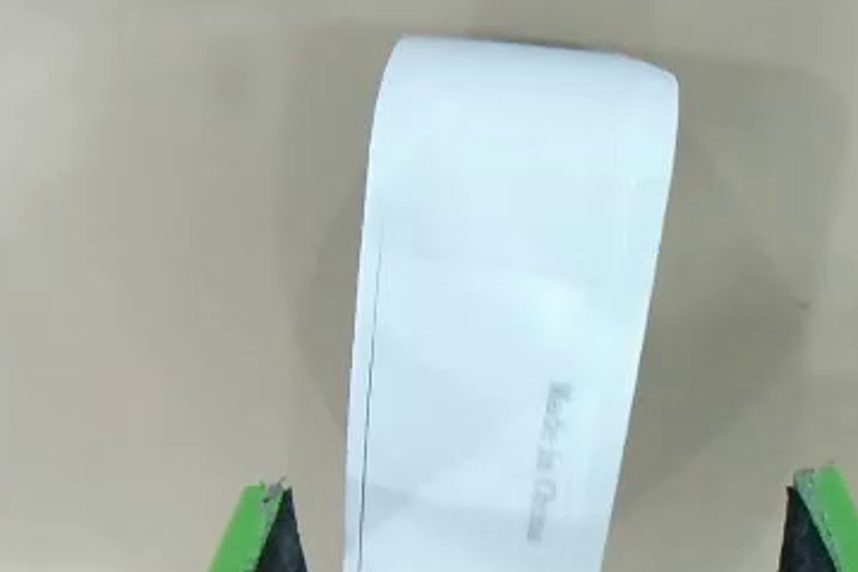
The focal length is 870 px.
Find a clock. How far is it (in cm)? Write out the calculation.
Position in the image: (502, 374)
Opposite edges: (353, 361), (631, 400)
Size in pixels = √((631 - 353)² + (400 - 361)²) = 281 px
Actual size ≈ 4.5 cm
Depth = focal length × actual size / size in pixels = 870 × 4.5 / 281 = 13.9 cm
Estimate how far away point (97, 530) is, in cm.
23.1
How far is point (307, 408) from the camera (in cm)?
21.7
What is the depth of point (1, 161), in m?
0.200
